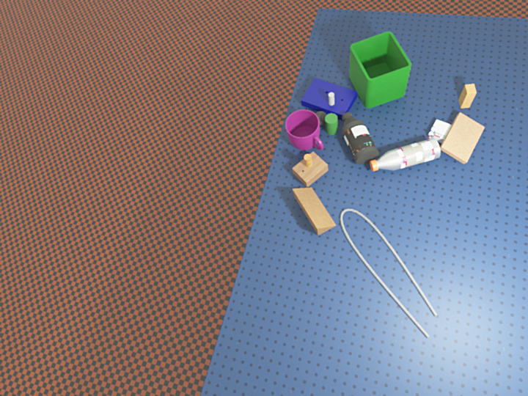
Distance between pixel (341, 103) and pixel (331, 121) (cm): 10 centimetres
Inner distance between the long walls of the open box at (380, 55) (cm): 12 centimetres
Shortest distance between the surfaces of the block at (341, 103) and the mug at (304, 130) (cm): 6 centimetres
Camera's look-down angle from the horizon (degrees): 64°
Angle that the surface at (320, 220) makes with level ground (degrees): 44°
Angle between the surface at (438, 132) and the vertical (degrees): 88°
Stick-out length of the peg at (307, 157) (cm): 4 centimetres
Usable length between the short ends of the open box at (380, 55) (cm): 14 centimetres
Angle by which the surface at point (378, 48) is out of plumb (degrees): 0°
